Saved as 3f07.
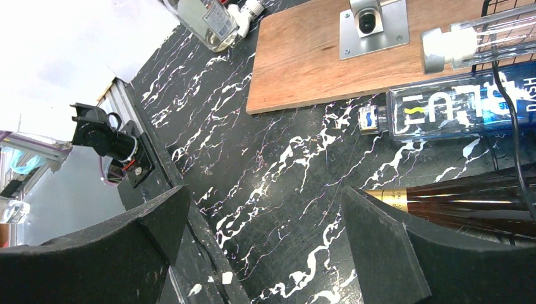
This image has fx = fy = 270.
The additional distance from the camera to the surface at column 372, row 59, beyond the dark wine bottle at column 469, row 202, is 0.15 meters.
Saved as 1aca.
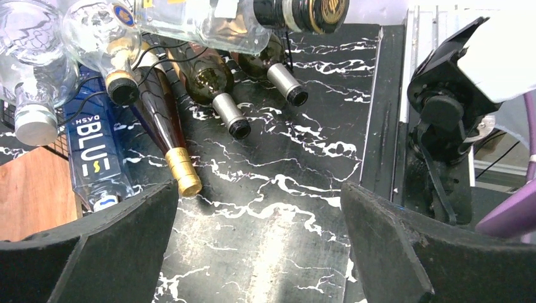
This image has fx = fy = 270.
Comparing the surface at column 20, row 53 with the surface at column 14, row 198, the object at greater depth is the surface at column 14, row 198.
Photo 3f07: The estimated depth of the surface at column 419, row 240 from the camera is 0.07 meters.
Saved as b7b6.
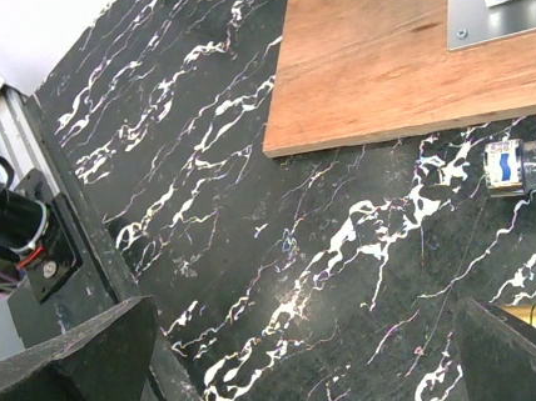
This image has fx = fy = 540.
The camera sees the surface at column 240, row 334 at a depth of 0.45 meters.
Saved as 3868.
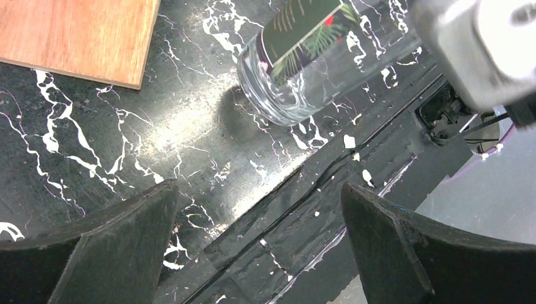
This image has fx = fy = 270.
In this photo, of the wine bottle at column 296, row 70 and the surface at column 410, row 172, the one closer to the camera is the wine bottle at column 296, row 70.
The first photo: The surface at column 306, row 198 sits 0.39 meters from the camera.
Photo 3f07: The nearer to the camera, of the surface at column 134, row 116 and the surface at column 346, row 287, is the surface at column 346, row 287.
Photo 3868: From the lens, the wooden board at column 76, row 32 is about 0.28 meters away.
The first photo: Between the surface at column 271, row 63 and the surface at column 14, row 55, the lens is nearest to the surface at column 271, row 63.
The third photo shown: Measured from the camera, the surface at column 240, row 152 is 0.54 meters away.
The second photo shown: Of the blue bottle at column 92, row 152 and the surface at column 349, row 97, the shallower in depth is the blue bottle at column 92, row 152.
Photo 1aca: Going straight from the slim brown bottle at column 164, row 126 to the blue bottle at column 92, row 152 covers 0.10 meters.
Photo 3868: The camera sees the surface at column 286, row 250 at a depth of 0.33 meters.
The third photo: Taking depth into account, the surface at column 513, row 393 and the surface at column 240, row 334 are 0.37 meters apart.
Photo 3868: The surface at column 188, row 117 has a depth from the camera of 0.31 meters.
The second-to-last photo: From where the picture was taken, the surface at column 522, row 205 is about 0.36 meters away.
